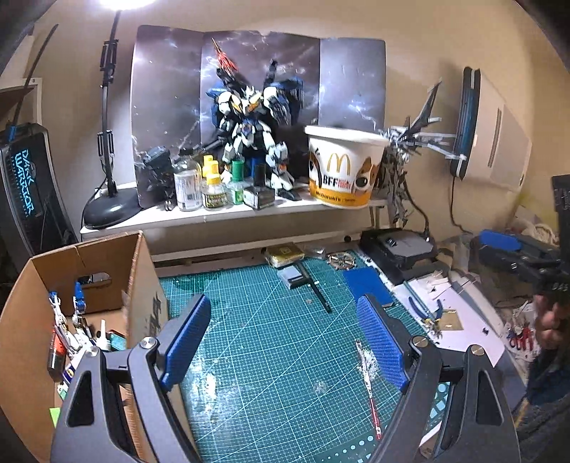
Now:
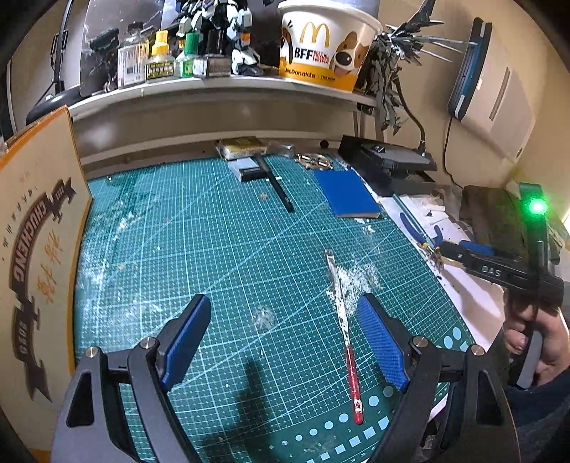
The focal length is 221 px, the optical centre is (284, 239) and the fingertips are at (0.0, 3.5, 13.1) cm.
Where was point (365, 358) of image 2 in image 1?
[382, 403]
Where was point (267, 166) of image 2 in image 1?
[306, 271]
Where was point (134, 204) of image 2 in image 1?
[211, 310]
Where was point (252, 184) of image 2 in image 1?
[299, 291]
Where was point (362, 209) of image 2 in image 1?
[379, 301]
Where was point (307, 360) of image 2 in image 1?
[347, 408]
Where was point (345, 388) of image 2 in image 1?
[370, 421]
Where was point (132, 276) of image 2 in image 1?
[227, 367]
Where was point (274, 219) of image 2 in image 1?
[318, 320]
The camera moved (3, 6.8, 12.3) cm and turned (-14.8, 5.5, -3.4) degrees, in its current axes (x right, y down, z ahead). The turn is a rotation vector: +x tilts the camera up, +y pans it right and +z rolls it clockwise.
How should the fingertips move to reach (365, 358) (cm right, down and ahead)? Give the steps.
In image 1: (382, 403)
Lens distortion: too large to triangulate
Depth ≈ 16.2 cm
Right of the camera ≈ 7.0 cm
Down from the camera ≈ 10.3 cm
From the fingertips = (right, down, depth) - fingertips = (7.0, 10.3, 16.2) - (0.0, 3.5, 13.1) = (7.0, 6.8, 3.1) cm
Is that point where the fingertips would close? no
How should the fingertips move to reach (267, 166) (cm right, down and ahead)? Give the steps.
In image 1: (306, 271)
Lens distortion: too large to triangulate
Depth ≈ 32.7 cm
Right of the camera ≈ -2.6 cm
Down from the camera ≈ -11.3 cm
From the fingertips = (right, down, depth) - fingertips = (-2.6, -11.3, 32.7) - (0.0, 3.5, 13.1) = (-2.6, -14.8, 19.6) cm
Is that point where the fingertips would close? no
